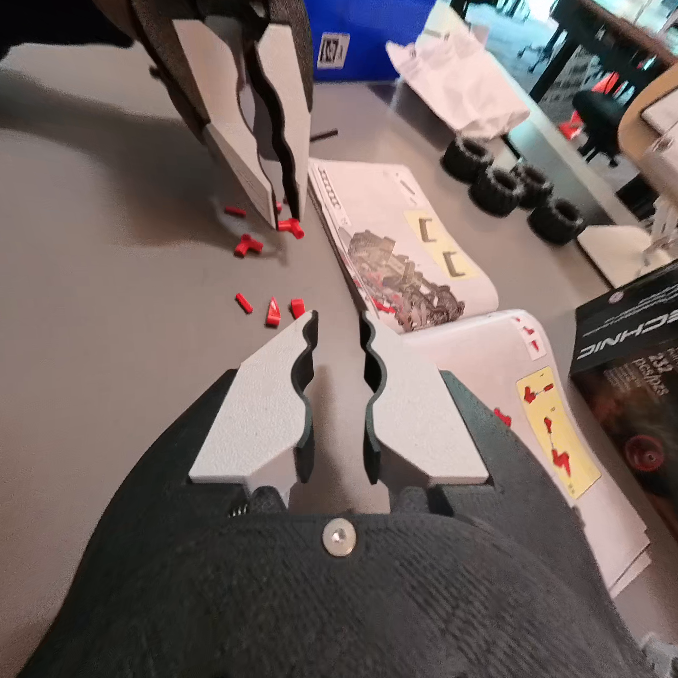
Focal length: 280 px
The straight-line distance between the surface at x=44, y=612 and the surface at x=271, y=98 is 11 inches.
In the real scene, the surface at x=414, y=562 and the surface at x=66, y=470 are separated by 6 inches, point to point.
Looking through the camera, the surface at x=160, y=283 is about 7 inches away.
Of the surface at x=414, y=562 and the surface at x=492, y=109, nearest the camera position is the surface at x=414, y=562.
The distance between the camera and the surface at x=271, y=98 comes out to 7 inches.
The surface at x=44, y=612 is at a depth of 4 inches.
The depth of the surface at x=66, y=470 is 5 inches.
